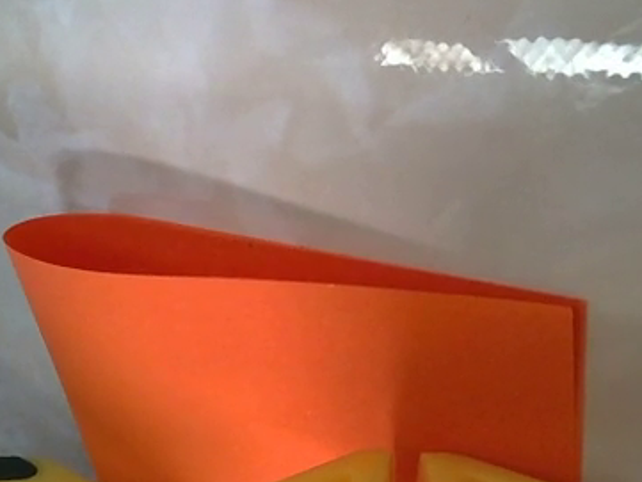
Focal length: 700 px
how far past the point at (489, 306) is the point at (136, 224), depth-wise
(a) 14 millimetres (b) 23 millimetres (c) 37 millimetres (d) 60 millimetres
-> (c) 37 millimetres
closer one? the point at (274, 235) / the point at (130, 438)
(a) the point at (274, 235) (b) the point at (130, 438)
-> (a) the point at (274, 235)
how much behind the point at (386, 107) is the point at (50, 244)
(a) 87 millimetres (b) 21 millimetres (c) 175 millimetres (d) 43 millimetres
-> (d) 43 millimetres
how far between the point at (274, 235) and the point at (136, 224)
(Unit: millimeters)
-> 28 millimetres.
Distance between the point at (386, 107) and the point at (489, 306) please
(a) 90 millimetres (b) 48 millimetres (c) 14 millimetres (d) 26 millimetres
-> (d) 26 millimetres
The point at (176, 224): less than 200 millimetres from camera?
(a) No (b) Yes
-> (b) Yes
